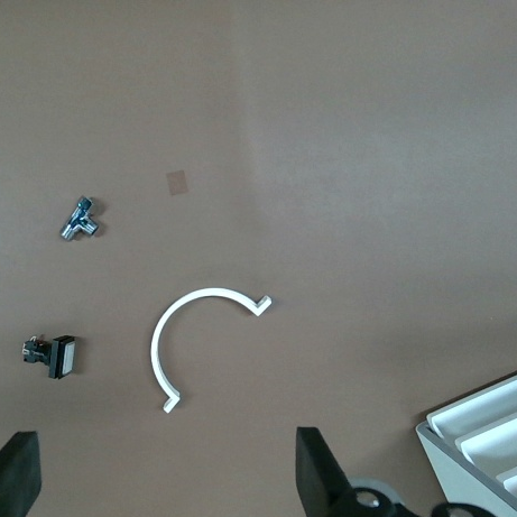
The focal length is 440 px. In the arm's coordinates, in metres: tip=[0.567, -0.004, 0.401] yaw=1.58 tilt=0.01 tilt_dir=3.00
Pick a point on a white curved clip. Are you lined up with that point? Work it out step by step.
White curved clip: pixel (210, 292)
Where the gripper would land: (189, 299)
Offset right in the picture ~ 0.027 m
Offset up in the picture ~ 0.009 m
Picture right, in the arm's axes = (cos(yaw), sin(yaw)) = (cos(1.58), sin(1.58)) = (-0.009, 1.000)
Picture up, in the arm's axes = (-sin(yaw), cos(yaw)) = (-1.000, -0.009)
Move = offset right * picture right + offset up * picture up = 0.027 * (-0.009, 1.000) + 0.009 * (-1.000, -0.009) = (-0.009, 0.027) m
Goal = tip + move = (0.567, -0.004) + (-0.009, 0.027) = (0.558, 0.023) m
Length of the move = sqrt((-0.009)**2 + 0.027**2) = 0.028 m
Lined up (within 0.02 m)? 0.028 >= 0.02, so no
